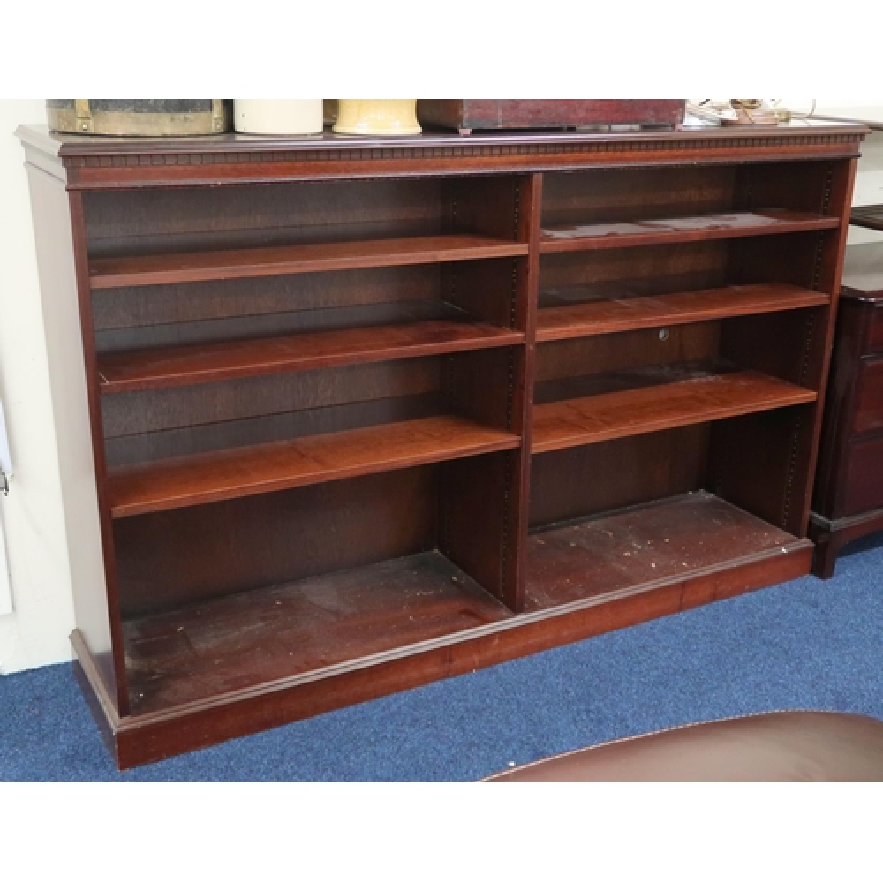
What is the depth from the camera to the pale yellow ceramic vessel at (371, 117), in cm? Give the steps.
Edge pixels: (332, 127), (420, 127)
Physical span across the line of sight ≈ 14.7 cm
Apparent span = 420 - 332 = 88 px
Focal length ≈ 1000 px
Depth = focal length · physical span / apparent span = 1000 · 14.7 / 88 = 167.0 cm
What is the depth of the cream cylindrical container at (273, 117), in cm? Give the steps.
Edge pixels: (233, 116), (323, 116)
Physical span across the line of sight ≈ 14.3 cm
Apparent span = 323 - 233 = 90 px
Depth = focal length · physical span / apparent span = 1000 · 14.3 / 90 = 158.9 cm
